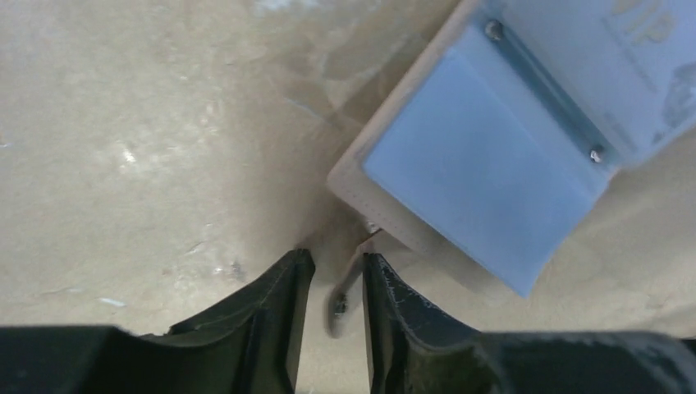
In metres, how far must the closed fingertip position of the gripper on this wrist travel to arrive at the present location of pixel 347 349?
0.060

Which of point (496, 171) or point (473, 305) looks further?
point (473, 305)

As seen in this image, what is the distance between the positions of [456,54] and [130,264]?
0.481 ft

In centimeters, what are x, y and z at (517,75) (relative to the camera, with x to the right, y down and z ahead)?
(5.9, -4.4, 12.5)

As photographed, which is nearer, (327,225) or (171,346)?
(171,346)

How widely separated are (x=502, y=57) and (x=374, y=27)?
0.046m

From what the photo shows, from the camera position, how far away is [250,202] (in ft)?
0.454

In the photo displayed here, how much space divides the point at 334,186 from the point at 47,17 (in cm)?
10.3

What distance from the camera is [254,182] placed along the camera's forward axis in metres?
0.135

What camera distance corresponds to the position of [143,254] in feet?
0.461

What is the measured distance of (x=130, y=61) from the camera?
0.113 m

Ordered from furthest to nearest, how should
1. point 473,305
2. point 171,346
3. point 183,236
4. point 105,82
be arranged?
point 473,305 > point 183,236 > point 105,82 > point 171,346

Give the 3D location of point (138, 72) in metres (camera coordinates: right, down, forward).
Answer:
(-0.070, -0.041, 0.115)

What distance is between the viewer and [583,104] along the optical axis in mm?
131

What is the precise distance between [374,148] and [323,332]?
10.0 centimetres

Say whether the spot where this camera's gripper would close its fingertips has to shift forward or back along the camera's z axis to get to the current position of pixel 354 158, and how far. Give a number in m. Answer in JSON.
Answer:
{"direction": "back", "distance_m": 0.022}

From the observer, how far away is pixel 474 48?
119 mm

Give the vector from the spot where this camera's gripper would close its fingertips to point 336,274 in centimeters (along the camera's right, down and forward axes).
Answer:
(0.0, 0.9, 1.0)

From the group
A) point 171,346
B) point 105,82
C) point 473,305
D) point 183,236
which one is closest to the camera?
point 171,346

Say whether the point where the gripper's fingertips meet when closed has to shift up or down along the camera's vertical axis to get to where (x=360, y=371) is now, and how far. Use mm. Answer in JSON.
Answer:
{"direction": "down", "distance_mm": 66}

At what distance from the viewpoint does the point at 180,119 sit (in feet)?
0.401

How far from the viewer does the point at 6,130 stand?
0.116 metres

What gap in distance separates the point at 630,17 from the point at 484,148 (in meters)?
0.062

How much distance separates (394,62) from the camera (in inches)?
4.92

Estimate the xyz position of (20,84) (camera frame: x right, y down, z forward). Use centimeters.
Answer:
(-10.5, -3.6, 11.1)

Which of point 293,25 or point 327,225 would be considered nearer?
point 293,25

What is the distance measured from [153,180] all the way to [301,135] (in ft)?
0.187
